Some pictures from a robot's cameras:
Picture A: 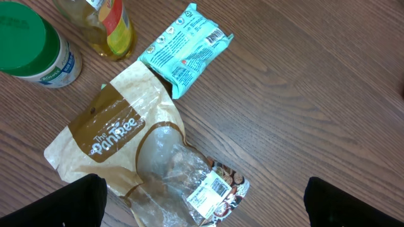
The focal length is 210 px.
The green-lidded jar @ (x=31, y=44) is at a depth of 190 mm.
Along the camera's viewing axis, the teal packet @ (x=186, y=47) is 274 mm out.
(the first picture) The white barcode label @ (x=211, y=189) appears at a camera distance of 254 mm.
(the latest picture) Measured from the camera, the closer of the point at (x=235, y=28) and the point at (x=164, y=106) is the point at (x=164, y=106).
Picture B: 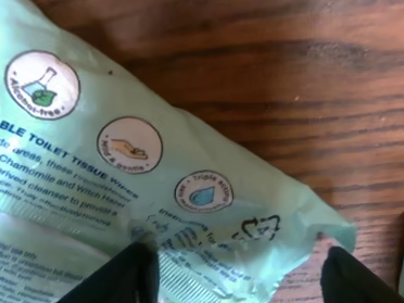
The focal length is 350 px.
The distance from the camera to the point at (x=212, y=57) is 88 mm.
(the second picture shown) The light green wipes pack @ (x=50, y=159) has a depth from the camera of 82 mm.
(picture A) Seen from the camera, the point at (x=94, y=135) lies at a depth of 221 mm.
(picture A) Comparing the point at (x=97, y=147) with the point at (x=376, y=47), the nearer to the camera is the point at (x=97, y=147).
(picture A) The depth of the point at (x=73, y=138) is 221 mm.
